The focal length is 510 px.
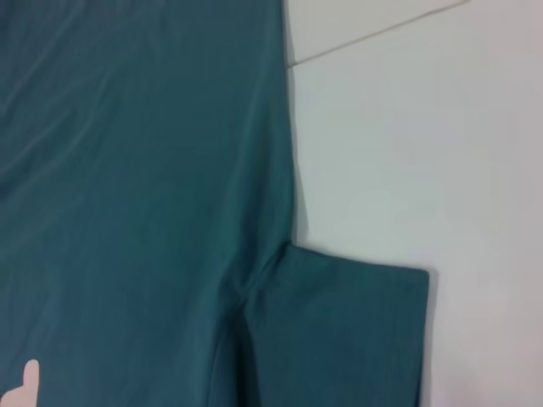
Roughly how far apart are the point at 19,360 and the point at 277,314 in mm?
188

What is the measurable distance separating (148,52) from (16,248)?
0.193 metres

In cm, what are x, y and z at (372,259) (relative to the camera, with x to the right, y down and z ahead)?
(5.0, 2.8, 26.8)

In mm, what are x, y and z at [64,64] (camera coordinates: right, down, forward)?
(-202, -135, 494)

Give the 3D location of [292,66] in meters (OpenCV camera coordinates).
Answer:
(0.011, -0.098, 0.364)

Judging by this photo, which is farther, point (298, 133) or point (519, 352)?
point (298, 133)

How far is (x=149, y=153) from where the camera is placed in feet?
1.256

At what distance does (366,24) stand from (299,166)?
0.376ft

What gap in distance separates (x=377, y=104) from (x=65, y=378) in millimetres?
254

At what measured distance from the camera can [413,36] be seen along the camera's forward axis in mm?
328

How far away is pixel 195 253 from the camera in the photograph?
31.8 cm

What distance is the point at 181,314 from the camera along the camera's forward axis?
30.1cm

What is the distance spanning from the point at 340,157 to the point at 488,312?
12.2 cm

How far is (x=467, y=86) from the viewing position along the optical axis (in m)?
0.294

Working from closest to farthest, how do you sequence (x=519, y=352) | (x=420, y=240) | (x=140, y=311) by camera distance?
(x=519, y=352), (x=420, y=240), (x=140, y=311)

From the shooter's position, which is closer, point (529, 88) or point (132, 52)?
point (529, 88)

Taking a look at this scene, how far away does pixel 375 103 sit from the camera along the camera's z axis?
0.316 m

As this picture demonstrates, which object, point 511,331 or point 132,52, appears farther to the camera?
point 132,52

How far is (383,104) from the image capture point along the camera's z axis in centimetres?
31.3

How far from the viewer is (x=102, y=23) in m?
0.498

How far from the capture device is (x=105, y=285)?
33.9cm

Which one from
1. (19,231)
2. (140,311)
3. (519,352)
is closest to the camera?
(519,352)

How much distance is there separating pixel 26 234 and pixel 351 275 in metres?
0.267
